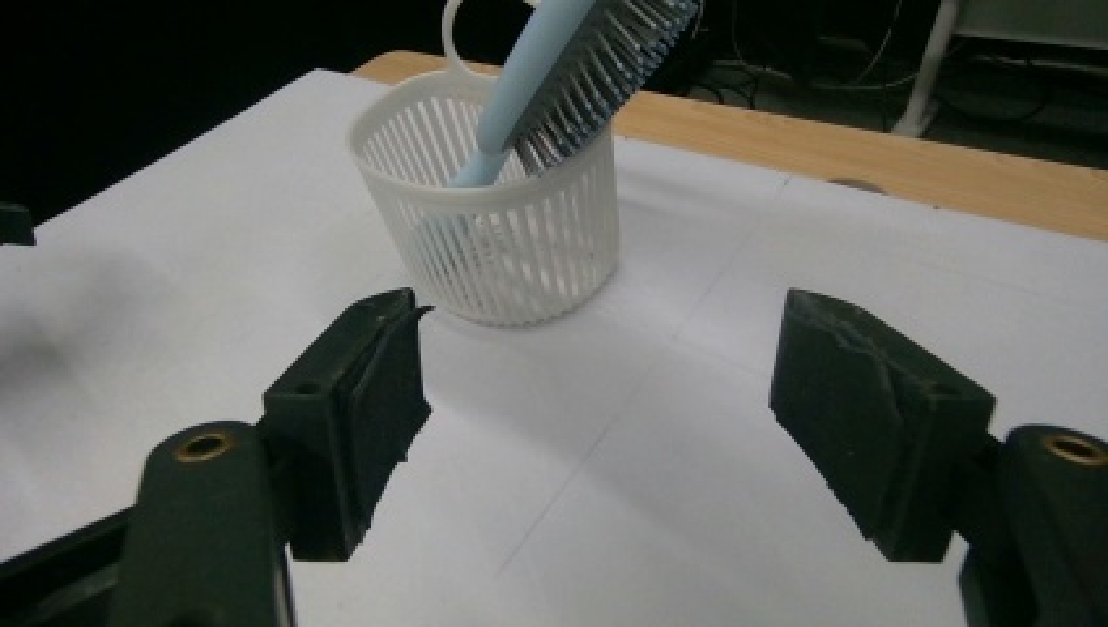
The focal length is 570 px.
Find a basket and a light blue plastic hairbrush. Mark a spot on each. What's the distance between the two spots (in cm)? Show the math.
Basket: pixel (505, 244), depth: about 25.0 cm
Light blue plastic hairbrush: pixel (594, 45), depth: about 18.7 cm
Gap in the image plane: about 6.7 cm
Depth gap = 25.0 - 18.7 = 6.3 cm
Total distance = sqrt(gap in the image plane^2 + depth gap^2) = sqrt(6.7^2 + 6.3^2) = 9.2 cm
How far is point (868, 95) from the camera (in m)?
1.616
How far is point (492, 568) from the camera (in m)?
0.216
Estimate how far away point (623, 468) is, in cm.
23.5
